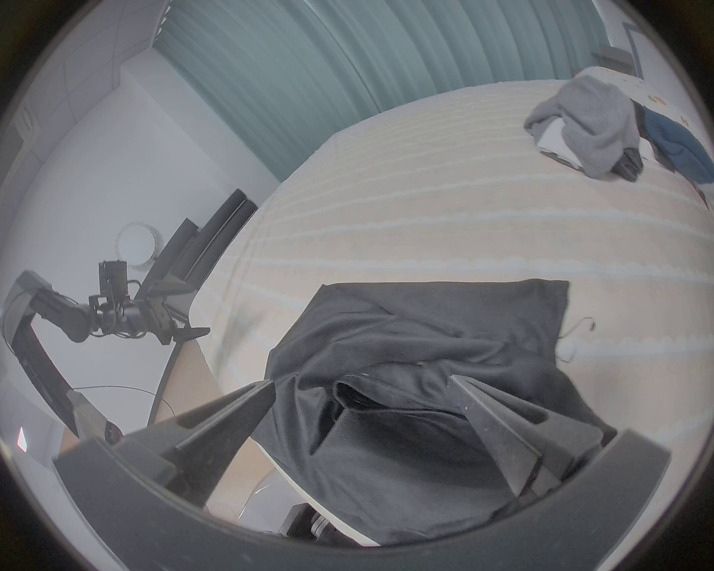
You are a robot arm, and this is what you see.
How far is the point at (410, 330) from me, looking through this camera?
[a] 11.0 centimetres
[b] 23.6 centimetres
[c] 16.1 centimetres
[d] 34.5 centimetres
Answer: c
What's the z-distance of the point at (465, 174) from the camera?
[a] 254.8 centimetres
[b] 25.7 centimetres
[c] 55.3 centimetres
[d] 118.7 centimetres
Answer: b
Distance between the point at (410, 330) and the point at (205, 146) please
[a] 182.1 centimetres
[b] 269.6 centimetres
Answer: b
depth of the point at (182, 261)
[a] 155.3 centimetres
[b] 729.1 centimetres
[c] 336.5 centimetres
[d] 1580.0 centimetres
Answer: a
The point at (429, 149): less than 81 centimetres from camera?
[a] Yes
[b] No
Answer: a
